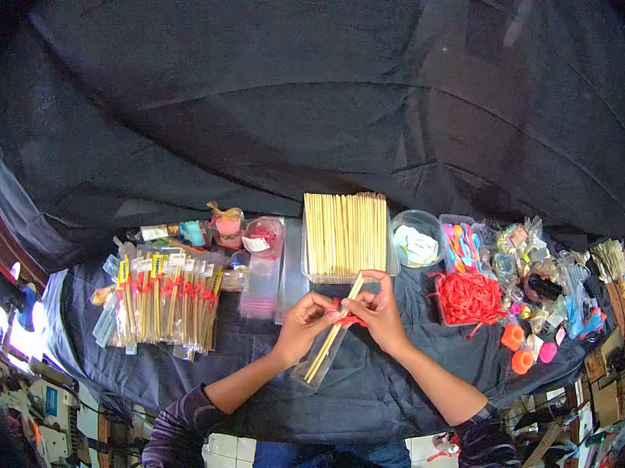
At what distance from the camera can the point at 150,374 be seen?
0.34 m

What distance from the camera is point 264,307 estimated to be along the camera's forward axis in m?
0.46

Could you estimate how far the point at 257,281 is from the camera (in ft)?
1.61

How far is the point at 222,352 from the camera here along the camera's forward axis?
1.284ft

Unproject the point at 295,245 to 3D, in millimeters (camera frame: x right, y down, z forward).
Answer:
(-39, 27, 557)

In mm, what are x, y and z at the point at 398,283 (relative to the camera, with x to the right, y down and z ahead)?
(186, 108, 494)

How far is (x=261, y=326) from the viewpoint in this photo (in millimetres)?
435

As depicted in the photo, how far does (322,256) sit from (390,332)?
0.753 ft

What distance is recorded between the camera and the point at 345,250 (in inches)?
20.20

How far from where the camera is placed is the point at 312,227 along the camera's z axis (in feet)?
1.71

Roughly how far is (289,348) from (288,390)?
94mm

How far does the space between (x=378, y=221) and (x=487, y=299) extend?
12.08 inches

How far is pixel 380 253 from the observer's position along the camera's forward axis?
50.9 cm

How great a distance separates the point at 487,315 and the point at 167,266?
0.68 m

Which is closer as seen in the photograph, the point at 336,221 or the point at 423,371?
the point at 423,371

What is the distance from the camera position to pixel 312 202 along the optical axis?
1.756ft

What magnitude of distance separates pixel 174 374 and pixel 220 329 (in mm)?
139

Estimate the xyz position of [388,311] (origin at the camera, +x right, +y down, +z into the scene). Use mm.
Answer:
(112, 117, 336)

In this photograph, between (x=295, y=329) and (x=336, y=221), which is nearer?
(x=295, y=329)

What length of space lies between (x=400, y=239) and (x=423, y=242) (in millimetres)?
57

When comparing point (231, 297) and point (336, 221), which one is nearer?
point (231, 297)
